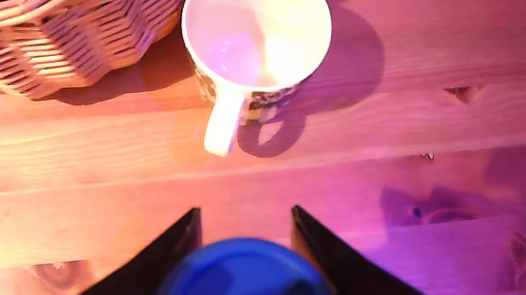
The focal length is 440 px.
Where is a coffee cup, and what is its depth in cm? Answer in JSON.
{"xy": [256, 34], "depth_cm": 31.2}
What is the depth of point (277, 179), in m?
0.292
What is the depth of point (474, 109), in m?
0.312
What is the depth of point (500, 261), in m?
0.280
